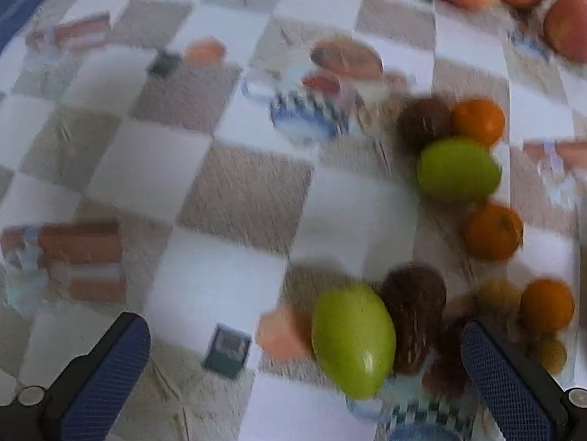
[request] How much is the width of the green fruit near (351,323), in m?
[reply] approx. 0.037 meters
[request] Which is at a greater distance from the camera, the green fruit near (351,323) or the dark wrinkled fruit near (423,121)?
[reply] the dark wrinkled fruit
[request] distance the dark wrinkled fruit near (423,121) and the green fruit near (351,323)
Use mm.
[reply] approx. 125 millimeters
